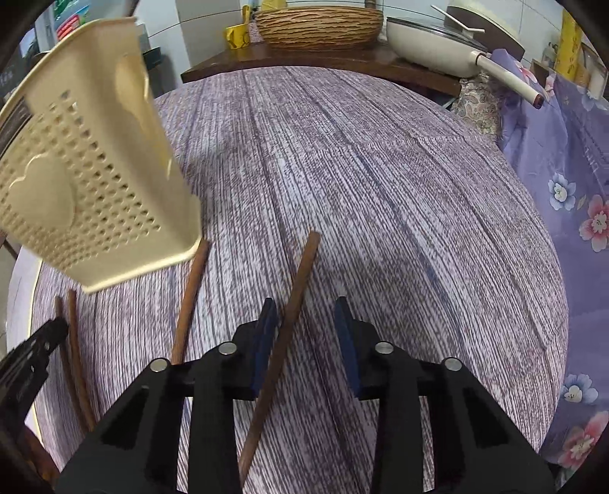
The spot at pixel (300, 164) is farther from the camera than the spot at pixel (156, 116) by 8.9cm.
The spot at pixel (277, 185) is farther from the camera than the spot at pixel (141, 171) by 9.3cm.
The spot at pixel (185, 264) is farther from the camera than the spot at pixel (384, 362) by 7.8cm.
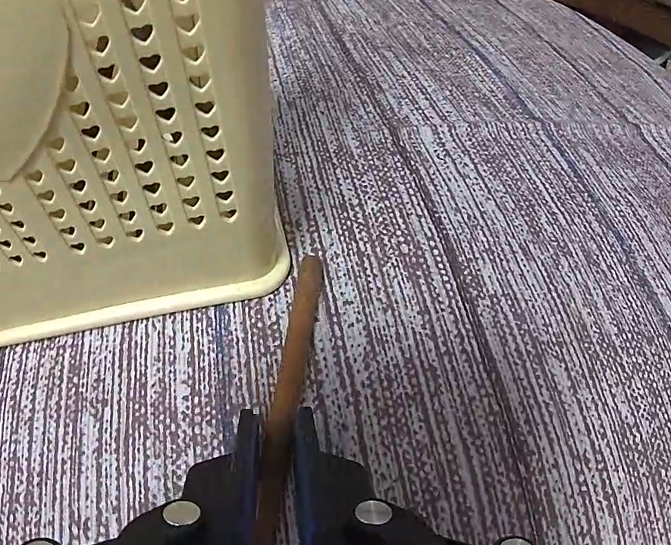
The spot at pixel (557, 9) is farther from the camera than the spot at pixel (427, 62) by 9.2cm.
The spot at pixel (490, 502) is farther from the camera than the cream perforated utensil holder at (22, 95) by 4.0cm.
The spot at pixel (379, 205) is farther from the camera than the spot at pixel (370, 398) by 4.7cm.
